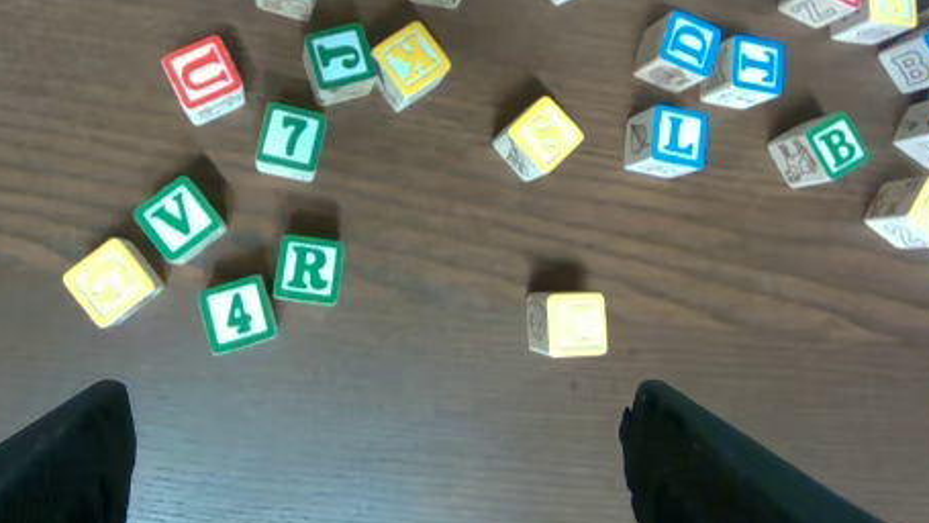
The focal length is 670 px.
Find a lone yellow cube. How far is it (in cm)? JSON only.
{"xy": [564, 323], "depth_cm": 32.4}
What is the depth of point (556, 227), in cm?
36.2
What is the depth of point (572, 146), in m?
0.338
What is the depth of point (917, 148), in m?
0.387
